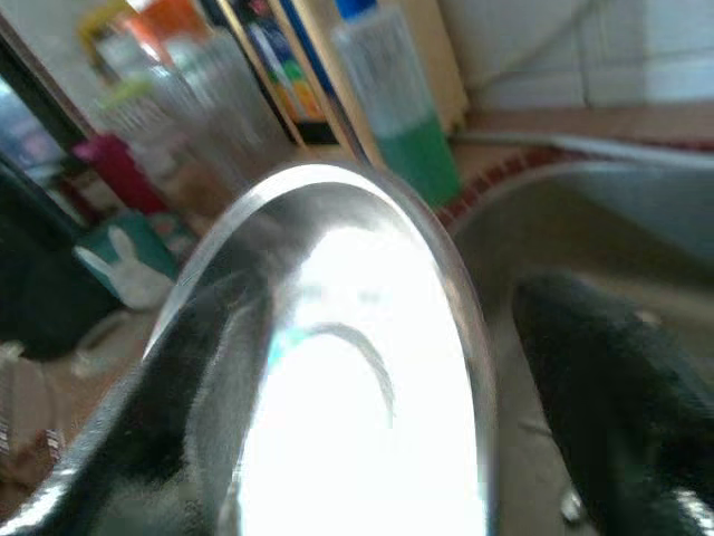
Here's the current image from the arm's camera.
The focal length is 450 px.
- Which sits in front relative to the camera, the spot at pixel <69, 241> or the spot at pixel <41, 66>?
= spot at pixel <69, 241>
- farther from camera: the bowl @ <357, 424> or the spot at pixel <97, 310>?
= spot at pixel <97, 310>
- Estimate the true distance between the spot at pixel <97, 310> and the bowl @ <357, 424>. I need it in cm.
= 47.8
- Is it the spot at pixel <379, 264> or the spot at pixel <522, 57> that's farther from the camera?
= spot at pixel <522, 57>
